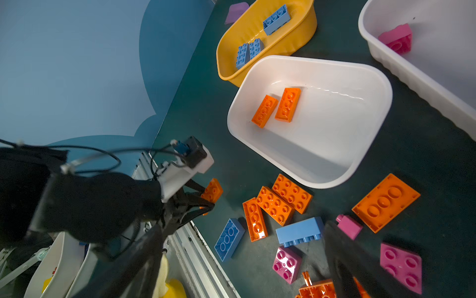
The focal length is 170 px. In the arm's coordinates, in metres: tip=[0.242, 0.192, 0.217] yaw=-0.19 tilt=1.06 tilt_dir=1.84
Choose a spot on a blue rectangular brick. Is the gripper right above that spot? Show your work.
Blue rectangular brick: at (305, 231)
Spot straight below the gripper: (326, 224)
Error right in the image ≈ -0.023 m
Error up in the image ≈ -0.008 m
Image right, in the arm's axes = (cos(yaw), sin(yaw)) = (cos(-0.19), sin(-0.19)) = (0.982, -0.189)
Image up, in the arm's axes = (-sin(yaw), cos(yaw)) = (0.189, 0.982)
Move = error right · image right + error up · image up = -0.023 · (0.982, -0.189) + (-0.008) · (0.189, 0.982) = (-0.024, -0.004) m
New position = tip + move = (0.242, 0.192) + (-0.024, -0.004) = (0.218, 0.188) m
Distance to move = √((-0.024)² + (-0.004)²) = 0.024 m
Lined up (within 0.02 m)? 0.024 ≥ 0.02, so no
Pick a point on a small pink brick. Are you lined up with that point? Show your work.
Small pink brick: at (286, 264)
Spot straight below the gripper: (326, 224)
Error right in the image ≈ -0.059 m
Error up in the image ≈ -0.049 m
Image right, in the arm's axes = (cos(yaw), sin(yaw)) = (cos(-0.19), sin(-0.19)) = (0.982, -0.189)
Image up, in the arm's axes = (-sin(yaw), cos(yaw)) = (0.189, 0.982)
Move = error right · image right + error up · image up = -0.059 · (0.982, -0.189) + (-0.049) · (0.189, 0.982) = (-0.067, -0.037) m
New position = tip + move = (0.242, 0.192) + (-0.067, -0.037) = (0.175, 0.155) m
Distance to move = √((-0.067)² + (-0.037)²) = 0.077 m
Lined up (within 0.02 m)? 0.077 ≥ 0.02, so no
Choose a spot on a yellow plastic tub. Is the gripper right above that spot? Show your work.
Yellow plastic tub: at (293, 35)
Spot straight below the gripper: (326, 224)
Error right in the image ≈ 0.018 m, after correcting for the viewing angle (in raw pixels, the point is left of the landing spot)
Error up in the image ≈ 0.311 m
Image right, in the arm's axes = (cos(yaw), sin(yaw)) = (cos(-0.19), sin(-0.19)) = (0.982, -0.189)
Image up, in the arm's axes = (-sin(yaw), cos(yaw)) = (0.189, 0.982)
Move = error right · image right + error up · image up = 0.018 · (0.982, -0.189) + 0.311 · (0.189, 0.982) = (0.076, 0.302) m
New position = tip + move = (0.242, 0.192) + (0.076, 0.302) = (0.318, 0.494) m
Distance to move = √(0.076² + 0.302²) = 0.311 m
Lined up (within 0.02 m)? 0.311 ≥ 0.02, so no
